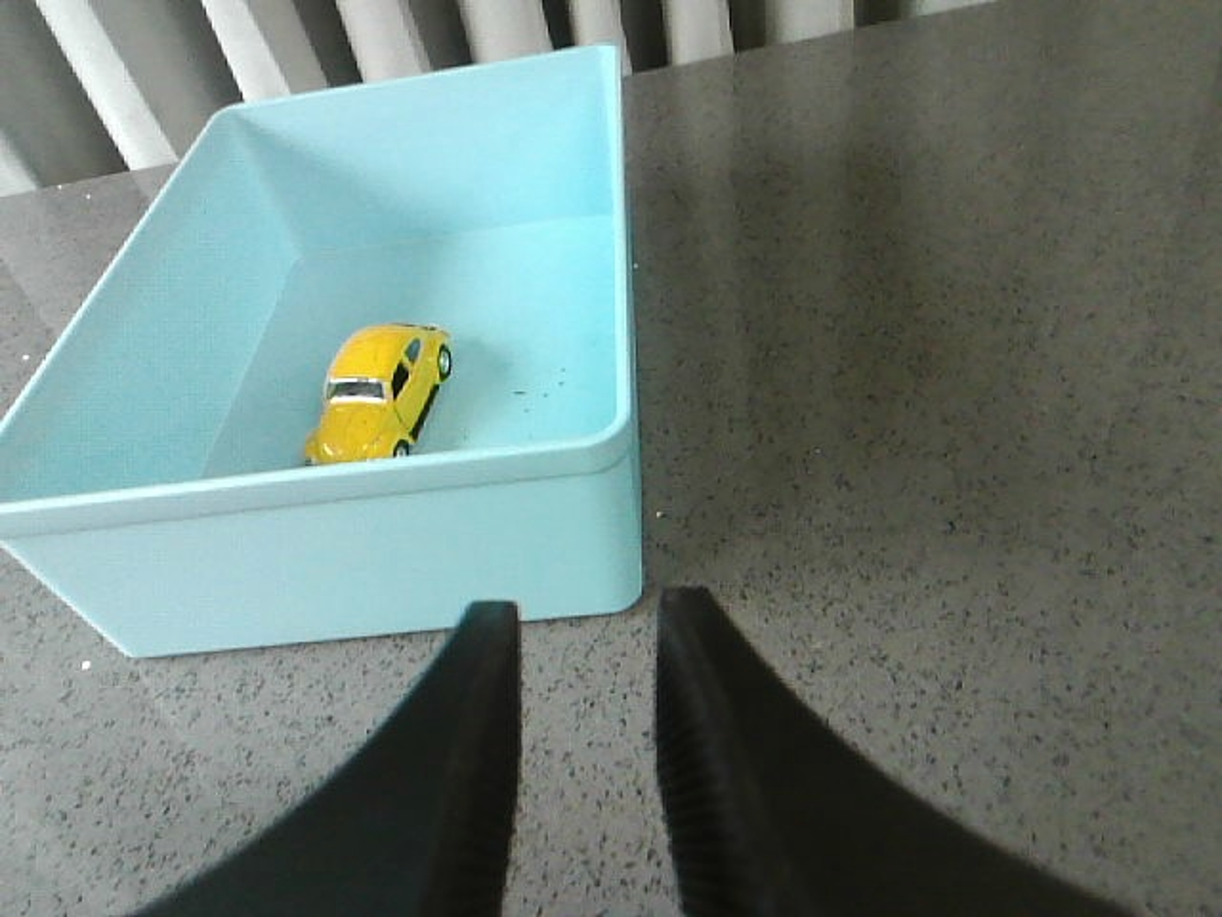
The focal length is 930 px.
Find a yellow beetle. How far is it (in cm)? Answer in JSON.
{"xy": [388, 373], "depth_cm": 44.0}
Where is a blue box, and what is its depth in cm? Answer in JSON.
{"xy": [451, 199], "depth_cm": 58.2}
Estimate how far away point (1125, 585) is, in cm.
34.2
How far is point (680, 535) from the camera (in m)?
0.39
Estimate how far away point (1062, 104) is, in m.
0.60
